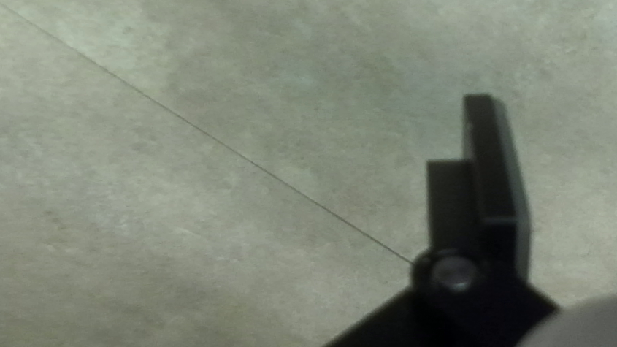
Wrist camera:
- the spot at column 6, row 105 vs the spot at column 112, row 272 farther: The spot at column 112, row 272.
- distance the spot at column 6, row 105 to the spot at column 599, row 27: 19.7 cm.
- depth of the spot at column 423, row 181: 28.2 cm.
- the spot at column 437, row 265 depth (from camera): 10.8 cm.
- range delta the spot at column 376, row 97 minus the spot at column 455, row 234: 14.3 cm.
